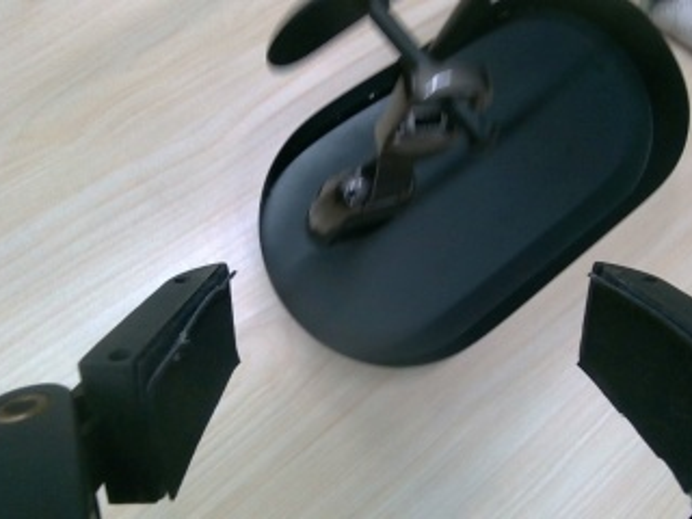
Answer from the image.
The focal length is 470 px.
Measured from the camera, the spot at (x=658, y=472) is 11.4 in away.
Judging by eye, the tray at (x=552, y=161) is 11.9 in from the camera.
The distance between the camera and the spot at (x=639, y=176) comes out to 12.2 in.
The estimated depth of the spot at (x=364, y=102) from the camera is 11.1 in.
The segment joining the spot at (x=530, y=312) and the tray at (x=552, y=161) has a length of 4.0 in.
